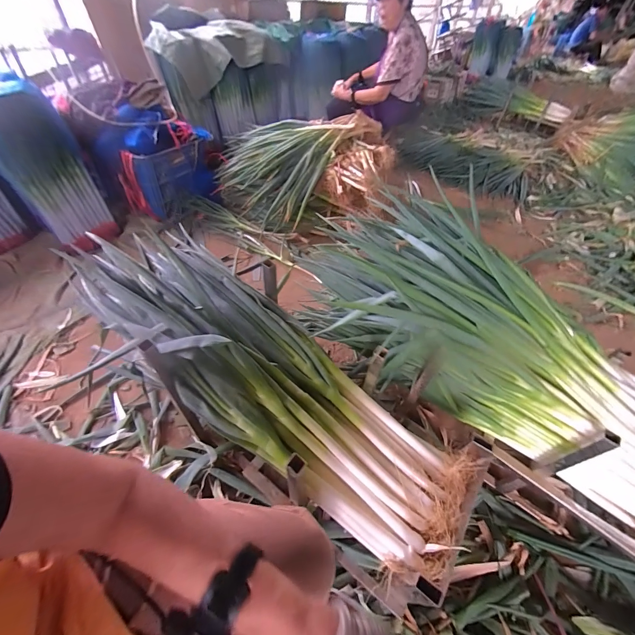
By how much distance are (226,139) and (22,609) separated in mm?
1871

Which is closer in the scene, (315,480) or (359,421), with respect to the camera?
(315,480)

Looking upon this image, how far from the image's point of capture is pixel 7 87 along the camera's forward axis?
892mm

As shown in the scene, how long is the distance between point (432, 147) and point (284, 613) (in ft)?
8.228

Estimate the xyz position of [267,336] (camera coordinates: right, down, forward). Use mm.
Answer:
(-116, 45, 693)

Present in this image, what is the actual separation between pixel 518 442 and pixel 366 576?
0.437 m

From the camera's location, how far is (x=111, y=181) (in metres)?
1.347

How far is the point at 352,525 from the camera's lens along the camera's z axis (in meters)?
0.564

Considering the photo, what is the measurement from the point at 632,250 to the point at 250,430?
1847mm

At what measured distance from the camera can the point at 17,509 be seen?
7.82 inches

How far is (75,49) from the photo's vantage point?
1196mm

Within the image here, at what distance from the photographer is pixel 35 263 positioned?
1178 mm

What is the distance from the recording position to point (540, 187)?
1865mm

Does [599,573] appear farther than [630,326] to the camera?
No

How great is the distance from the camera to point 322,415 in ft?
2.048

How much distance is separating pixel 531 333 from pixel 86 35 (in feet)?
6.144

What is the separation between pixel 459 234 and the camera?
2.207 ft

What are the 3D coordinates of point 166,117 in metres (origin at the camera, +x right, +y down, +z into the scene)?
(-0.683, -0.906, 1.357)

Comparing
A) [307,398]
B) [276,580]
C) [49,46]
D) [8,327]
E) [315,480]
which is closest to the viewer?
[276,580]

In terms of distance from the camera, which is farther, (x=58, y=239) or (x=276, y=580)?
(x=58, y=239)

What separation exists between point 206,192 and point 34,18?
78.3 centimetres

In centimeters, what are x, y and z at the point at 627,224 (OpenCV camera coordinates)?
(153.8, -46.0, 149.1)

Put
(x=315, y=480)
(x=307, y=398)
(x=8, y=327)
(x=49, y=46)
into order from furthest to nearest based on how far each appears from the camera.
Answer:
(x=49, y=46), (x=8, y=327), (x=307, y=398), (x=315, y=480)
